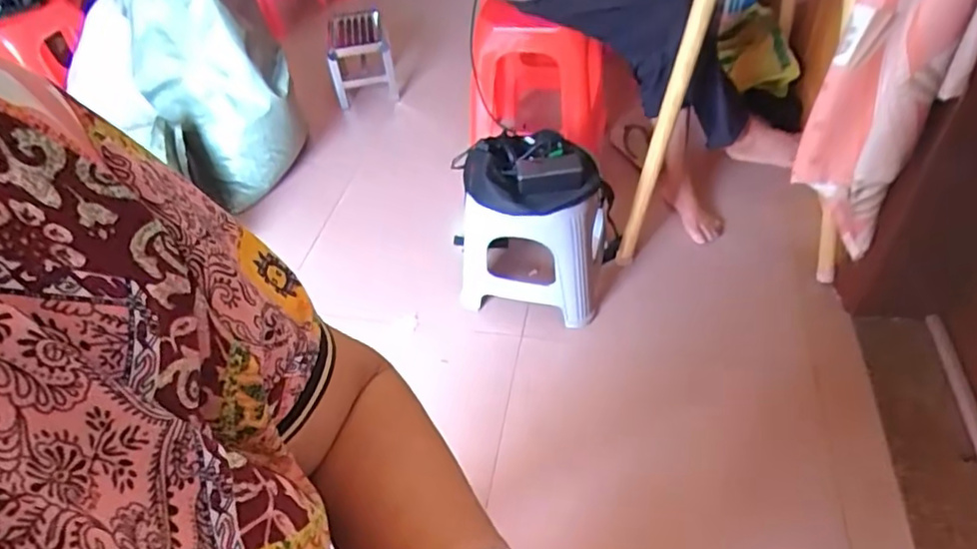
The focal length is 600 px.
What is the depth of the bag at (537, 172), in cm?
122.9
